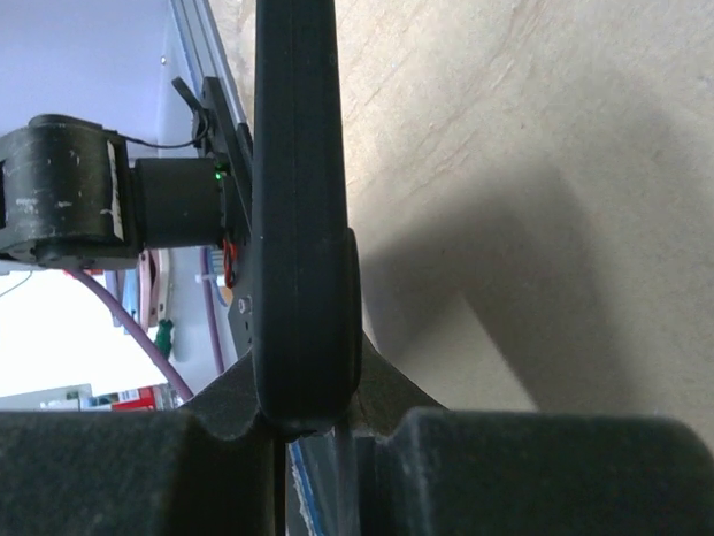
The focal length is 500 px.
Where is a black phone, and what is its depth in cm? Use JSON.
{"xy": [299, 213], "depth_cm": 6.9}
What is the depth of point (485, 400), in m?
0.15
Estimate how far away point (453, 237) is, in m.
0.16
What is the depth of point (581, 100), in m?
0.11
